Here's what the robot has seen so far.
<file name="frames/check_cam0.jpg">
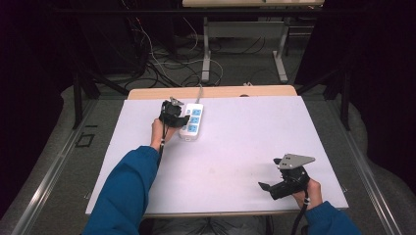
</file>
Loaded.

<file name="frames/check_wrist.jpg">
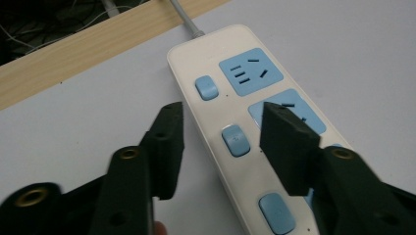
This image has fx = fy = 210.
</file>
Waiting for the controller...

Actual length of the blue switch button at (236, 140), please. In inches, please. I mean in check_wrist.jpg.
0.7
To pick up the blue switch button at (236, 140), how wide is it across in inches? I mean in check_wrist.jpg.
0.5
